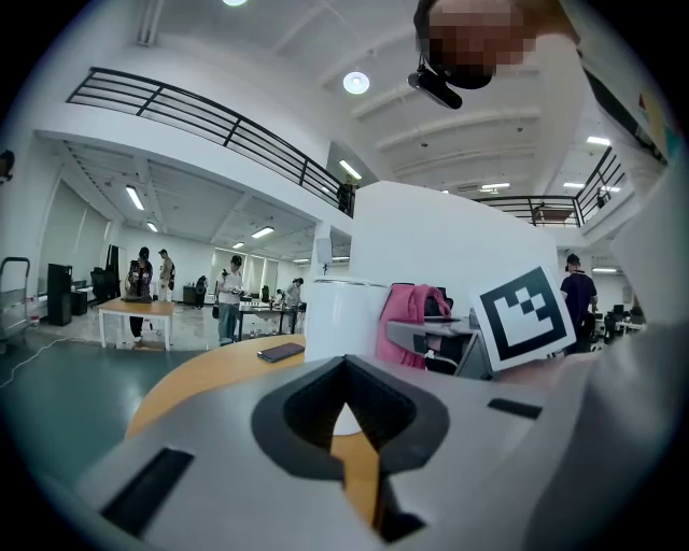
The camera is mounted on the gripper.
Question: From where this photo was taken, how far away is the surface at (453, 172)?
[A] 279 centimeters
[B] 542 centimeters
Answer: B

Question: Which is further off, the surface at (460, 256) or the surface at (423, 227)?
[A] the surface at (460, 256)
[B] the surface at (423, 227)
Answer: B

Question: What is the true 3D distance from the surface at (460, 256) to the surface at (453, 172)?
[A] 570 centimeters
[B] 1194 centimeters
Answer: A

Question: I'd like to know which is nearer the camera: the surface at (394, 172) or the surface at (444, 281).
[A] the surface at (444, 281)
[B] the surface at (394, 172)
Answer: A

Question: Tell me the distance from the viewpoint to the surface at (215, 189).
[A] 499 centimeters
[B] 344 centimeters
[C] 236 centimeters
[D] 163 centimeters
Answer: C

